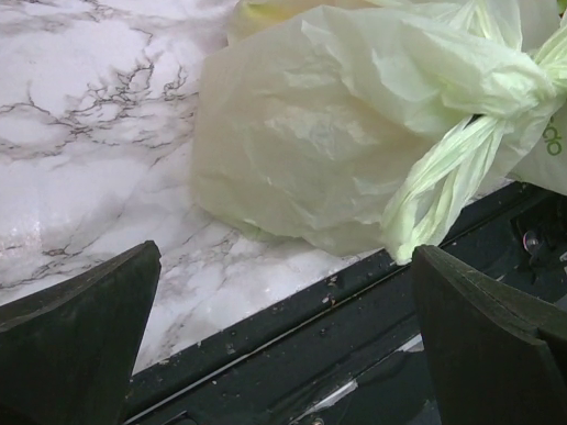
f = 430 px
For this image, determine the depth of the point at (376, 272). Answer in a sentence.
The point at (376, 272) is at a depth of 41.6 cm.
Between the point at (191, 166) and the point at (446, 199), which is nearer the lens? Answer in a sentence.
Between the point at (446, 199) and the point at (191, 166), the one more in the foreground is the point at (446, 199).
Where along the depth axis is the point at (44, 38), counting from the camera? Answer in a sentence.
From the lens, the point at (44, 38) is about 33.0 cm away.
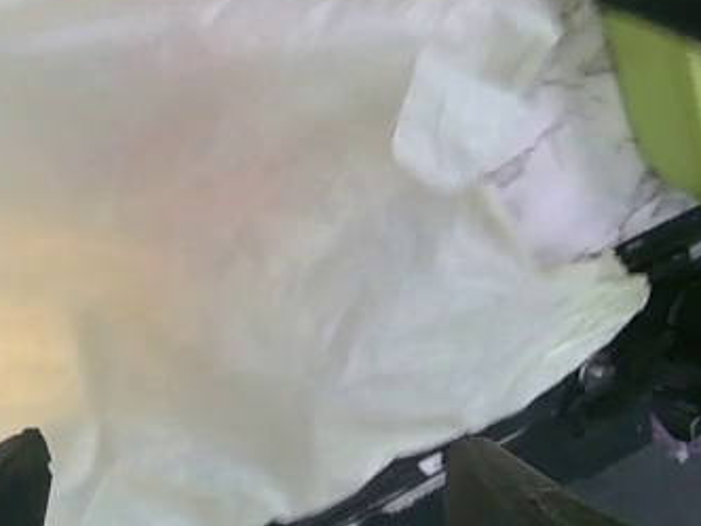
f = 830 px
For this image, determine the depth of the point at (474, 347). Answer in a sentence.
The point at (474, 347) is at a depth of 29.8 cm.
Where along the depth axis is the point at (32, 360), counting from the camera? Answer in a sentence.
From the lens, the point at (32, 360) is about 30.3 cm away.
